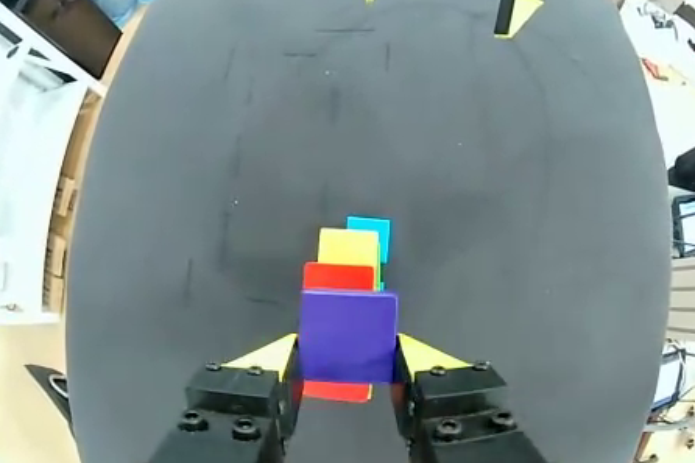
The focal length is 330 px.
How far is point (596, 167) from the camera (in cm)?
25.2
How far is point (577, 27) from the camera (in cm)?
28.2
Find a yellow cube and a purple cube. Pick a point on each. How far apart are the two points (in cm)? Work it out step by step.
Yellow cube: at (342, 245), depth ≈ 17.0 cm
Purple cube: at (346, 325), depth ≈ 9.1 cm
Offset in the image plane ≈ 1.6 cm
Depth offset = 17.0 − 9.1 = 7.9 cm
Total distance = √(offset in the image plane² + depth offset²) = √(1.6² + 7.9²) = 8.1 cm
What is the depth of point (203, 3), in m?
0.332
